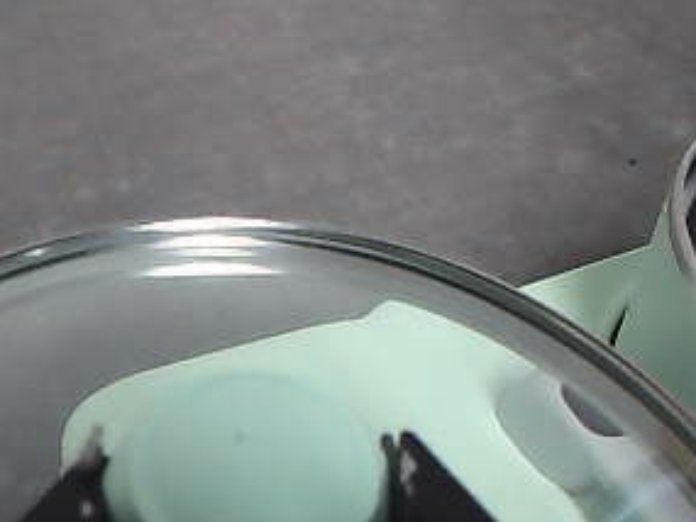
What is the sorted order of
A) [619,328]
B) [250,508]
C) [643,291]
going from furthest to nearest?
[619,328], [643,291], [250,508]

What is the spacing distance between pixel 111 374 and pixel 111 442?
0.76 inches

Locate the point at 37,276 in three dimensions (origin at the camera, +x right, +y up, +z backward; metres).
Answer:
(-0.052, -0.003, -0.182)

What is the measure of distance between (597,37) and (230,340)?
505 millimetres

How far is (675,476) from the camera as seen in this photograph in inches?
6.93

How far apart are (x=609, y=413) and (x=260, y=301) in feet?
0.20

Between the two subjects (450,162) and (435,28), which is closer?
(450,162)

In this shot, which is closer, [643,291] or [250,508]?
[250,508]

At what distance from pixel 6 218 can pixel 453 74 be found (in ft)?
0.84

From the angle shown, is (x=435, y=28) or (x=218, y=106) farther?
(x=435, y=28)

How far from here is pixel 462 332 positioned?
19.1 cm

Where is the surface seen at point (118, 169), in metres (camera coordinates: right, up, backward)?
(-0.114, 0.045, -0.542)

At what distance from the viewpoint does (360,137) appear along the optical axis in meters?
0.57

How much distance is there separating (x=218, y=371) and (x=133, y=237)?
0.244ft

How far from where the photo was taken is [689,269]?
34.0cm

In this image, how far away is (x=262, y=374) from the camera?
122 millimetres

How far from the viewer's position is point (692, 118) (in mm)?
606

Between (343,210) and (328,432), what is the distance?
0.42m

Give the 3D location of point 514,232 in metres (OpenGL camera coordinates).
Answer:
(0.079, 0.014, -0.538)

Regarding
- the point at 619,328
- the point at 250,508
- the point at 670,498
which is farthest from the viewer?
the point at 619,328

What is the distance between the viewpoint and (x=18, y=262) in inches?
7.14

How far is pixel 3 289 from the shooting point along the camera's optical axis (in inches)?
7.04

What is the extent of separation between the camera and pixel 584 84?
617 mm
